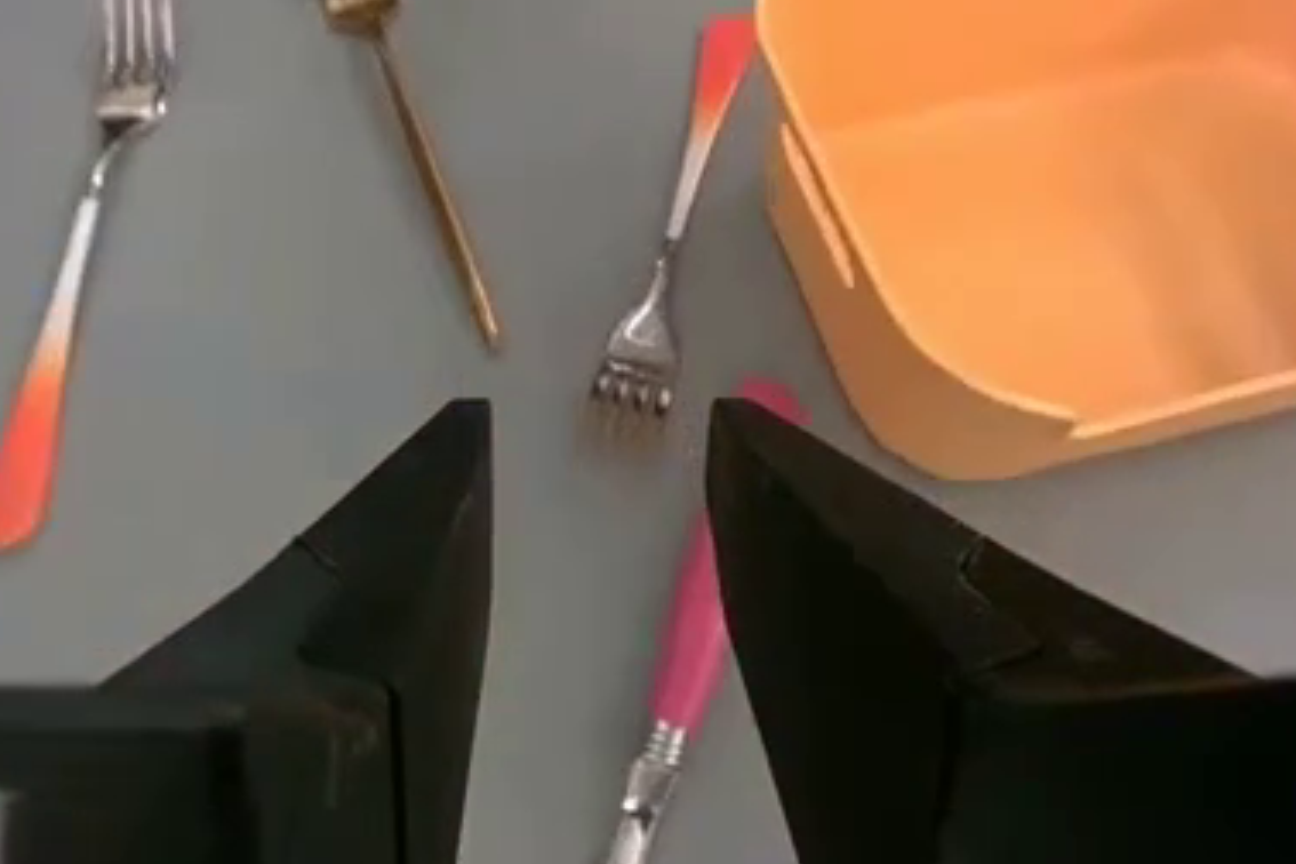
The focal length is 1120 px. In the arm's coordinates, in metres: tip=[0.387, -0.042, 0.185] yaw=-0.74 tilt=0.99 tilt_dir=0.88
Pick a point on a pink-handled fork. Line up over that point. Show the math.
Pink-handled fork: pixel (697, 646)
Where the gripper would land: (631, 816)
Offset right in the image ≈ 0.017 m
Offset up in the image ≈ 0.036 m
Image right, in the arm's axes = (cos(yaw), sin(yaw)) = (cos(-0.74), sin(-0.74)) = (0.738, -0.674)
Image up, in the arm's axes = (-sin(yaw), cos(yaw)) = (0.674, 0.738)
Move = offset right × image right + offset up × image up = 0.017 × (0.738, -0.674) + 0.036 × (0.674, 0.738) = (0.037, 0.015) m
Goal = tip + move = (0.387, -0.042) + (0.037, 0.015) = (0.424, -0.027) m
Distance to move = √(0.037² + 0.015²) = 0.040 m
Lined up to begin with (within 0.02 m)? 0.040 ≥ 0.02, so no
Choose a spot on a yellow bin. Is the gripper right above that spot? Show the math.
Yellow bin: pixel (1198, 142)
Where the gripper would land: (631, 816)
Offset right in the image ≈ 0.185 m
Offset up in the image ≈ 0.187 m
Image right, in the arm's axes = (cos(yaw), sin(yaw)) = (cos(-0.74), sin(-0.74)) = (0.738, -0.674)
Image up, in the arm's axes = (-sin(yaw), cos(yaw)) = (0.674, 0.738)
Move = offset right × image right + offset up × image up = 0.185 × (0.738, -0.674) + 0.187 × (0.674, 0.738) = (0.263, 0.013) m
Goal = tip + move = (0.387, -0.042) + (0.263, 0.013) = (0.650, -0.029) m
Distance to move = √(0.263² + 0.013²) = 0.263 m
Lined up (within 0.02 m)? 0.263 ≥ 0.02, so no
